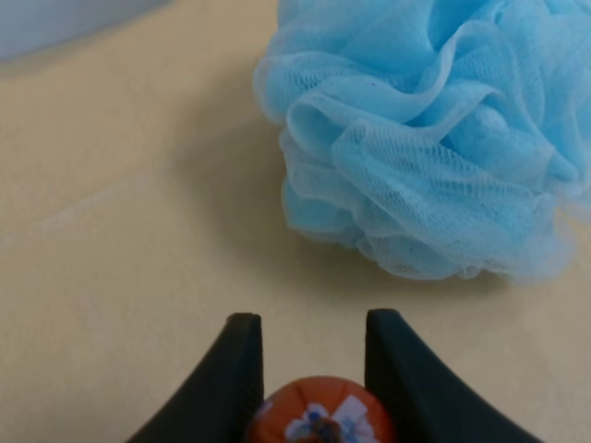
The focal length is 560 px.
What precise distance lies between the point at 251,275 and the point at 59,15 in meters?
0.183

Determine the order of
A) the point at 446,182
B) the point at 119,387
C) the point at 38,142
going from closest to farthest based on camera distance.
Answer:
the point at 446,182 → the point at 119,387 → the point at 38,142

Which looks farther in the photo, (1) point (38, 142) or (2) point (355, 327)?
(1) point (38, 142)

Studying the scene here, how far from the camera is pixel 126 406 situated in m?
0.231

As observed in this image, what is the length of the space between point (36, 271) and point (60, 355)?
0.135 feet

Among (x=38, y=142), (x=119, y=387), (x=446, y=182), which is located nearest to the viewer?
(x=446, y=182)

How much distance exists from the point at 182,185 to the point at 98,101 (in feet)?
0.224

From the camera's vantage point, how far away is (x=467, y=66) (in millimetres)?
171

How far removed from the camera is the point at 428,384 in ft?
0.284

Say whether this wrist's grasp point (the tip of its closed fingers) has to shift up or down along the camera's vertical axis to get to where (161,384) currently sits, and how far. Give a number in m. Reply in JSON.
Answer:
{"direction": "down", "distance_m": 0.039}

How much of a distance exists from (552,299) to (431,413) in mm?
192

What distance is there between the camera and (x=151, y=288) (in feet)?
0.823

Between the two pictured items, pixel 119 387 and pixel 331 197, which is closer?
pixel 331 197

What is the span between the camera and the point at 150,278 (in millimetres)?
253

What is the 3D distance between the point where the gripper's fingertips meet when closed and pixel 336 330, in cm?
12.5

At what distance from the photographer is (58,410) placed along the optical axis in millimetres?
231

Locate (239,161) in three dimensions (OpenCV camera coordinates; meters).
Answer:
(-0.029, -0.030, 0.276)

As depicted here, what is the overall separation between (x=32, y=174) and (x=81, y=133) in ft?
0.101

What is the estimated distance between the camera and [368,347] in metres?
0.112

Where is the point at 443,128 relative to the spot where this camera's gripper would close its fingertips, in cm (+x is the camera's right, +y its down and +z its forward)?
(4.0, -5.6, 5.0)

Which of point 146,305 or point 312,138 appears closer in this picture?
point 312,138

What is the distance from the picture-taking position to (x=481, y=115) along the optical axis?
0.554 ft

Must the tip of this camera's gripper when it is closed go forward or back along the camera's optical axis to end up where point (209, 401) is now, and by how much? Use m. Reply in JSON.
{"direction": "back", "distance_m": 0.036}

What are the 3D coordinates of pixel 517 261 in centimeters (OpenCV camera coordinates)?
(7.9, 1.4, 20.3)

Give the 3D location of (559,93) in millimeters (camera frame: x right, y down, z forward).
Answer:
(79, -39, 173)

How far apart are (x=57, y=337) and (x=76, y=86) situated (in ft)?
0.436

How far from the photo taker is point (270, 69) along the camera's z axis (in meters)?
0.206
